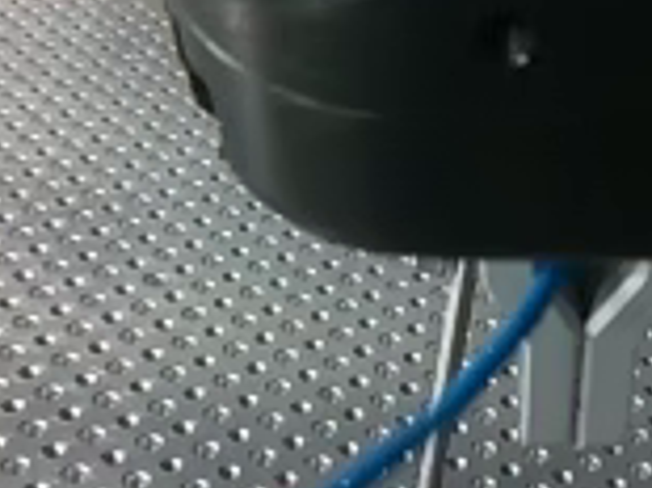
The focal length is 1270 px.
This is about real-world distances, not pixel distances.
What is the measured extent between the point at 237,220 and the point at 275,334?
8.6 centimetres

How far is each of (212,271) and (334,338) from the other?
67 mm

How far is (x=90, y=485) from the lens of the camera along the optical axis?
44.0cm

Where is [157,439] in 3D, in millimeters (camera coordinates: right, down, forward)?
(-60, 70, 464)

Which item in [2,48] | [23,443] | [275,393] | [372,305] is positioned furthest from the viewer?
[2,48]

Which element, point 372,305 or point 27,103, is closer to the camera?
point 372,305

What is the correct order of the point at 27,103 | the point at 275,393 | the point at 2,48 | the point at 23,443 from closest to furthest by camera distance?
the point at 23,443 → the point at 275,393 → the point at 27,103 → the point at 2,48

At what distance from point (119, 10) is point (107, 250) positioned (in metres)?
0.250

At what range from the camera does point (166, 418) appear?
47.3 cm

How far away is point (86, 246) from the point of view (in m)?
0.563

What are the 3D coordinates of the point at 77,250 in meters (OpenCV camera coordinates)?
(-0.104, 0.003, 0.561)

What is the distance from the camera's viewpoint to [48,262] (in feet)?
1.809

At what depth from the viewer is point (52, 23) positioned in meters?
0.748

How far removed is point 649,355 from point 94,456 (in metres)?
0.232

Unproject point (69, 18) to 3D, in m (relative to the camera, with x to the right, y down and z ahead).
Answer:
(-0.141, -0.125, 0.754)

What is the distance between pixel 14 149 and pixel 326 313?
185mm

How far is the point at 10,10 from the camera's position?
756mm

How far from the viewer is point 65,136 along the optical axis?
25.26 inches

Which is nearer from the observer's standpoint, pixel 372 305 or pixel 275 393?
pixel 275 393

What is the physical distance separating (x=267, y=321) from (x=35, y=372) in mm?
93

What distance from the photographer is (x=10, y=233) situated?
1.861ft

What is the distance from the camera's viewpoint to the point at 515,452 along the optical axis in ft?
1.542
